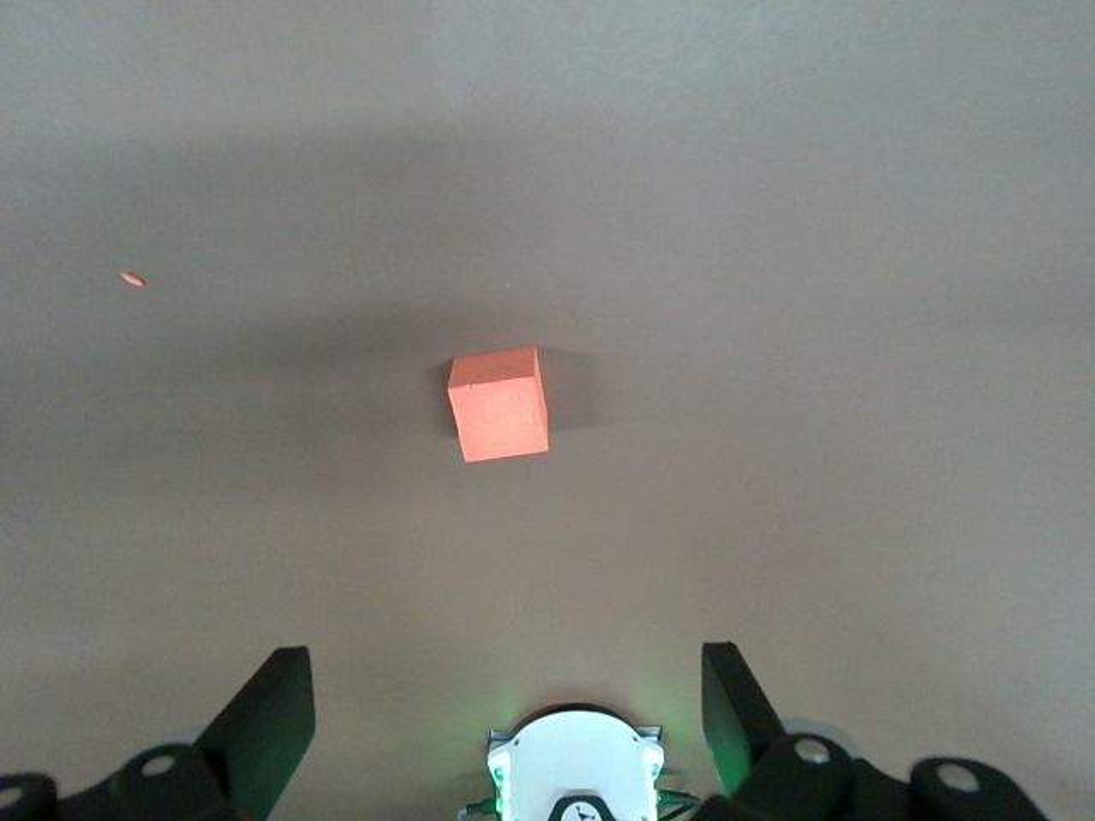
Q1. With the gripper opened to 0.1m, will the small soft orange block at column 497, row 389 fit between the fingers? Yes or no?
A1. Yes.

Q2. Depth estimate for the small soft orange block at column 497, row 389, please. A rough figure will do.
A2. 0.46m from the camera.

